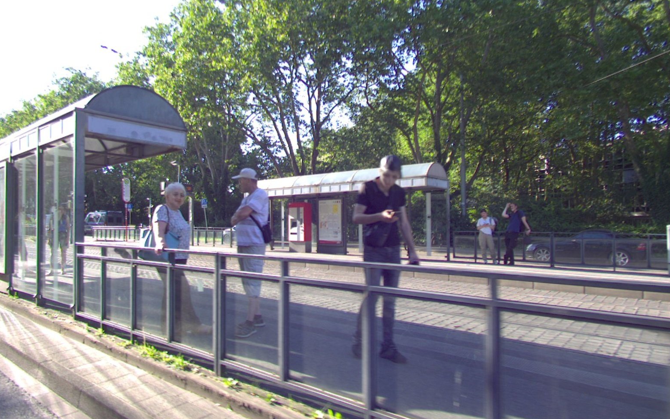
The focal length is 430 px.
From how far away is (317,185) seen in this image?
15.6m

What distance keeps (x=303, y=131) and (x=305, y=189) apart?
30.4 meters

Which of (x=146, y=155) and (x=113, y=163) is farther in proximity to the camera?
(x=113, y=163)

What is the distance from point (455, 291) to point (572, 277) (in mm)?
2499

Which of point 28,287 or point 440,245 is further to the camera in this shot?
point 440,245

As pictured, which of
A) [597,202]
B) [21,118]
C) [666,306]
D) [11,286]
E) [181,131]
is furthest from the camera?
[21,118]

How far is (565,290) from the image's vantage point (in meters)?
9.80

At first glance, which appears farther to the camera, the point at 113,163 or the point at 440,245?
the point at 440,245

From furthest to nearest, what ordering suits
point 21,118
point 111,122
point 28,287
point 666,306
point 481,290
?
1. point 21,118
2. point 481,290
3. point 666,306
4. point 28,287
5. point 111,122

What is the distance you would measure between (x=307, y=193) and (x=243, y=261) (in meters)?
11.2

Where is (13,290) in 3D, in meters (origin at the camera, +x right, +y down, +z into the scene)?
(-5.37, 1.31, 6.80)

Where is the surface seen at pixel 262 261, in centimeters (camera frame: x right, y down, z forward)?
(-80, 55, 466)

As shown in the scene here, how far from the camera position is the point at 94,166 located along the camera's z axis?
27.4 feet

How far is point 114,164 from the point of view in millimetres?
8043

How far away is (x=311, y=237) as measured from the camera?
17709 mm

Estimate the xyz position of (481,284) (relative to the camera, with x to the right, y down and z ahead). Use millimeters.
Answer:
(3561, 1794, 10787)

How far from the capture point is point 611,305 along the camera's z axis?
8198 millimetres

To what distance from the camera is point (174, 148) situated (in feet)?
21.9

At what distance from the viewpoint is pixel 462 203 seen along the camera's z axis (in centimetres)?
2788

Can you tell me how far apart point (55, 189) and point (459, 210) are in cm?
2478

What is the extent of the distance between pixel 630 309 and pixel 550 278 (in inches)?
86.1

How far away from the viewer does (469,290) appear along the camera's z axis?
391 inches

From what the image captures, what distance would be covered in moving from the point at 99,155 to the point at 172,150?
293cm
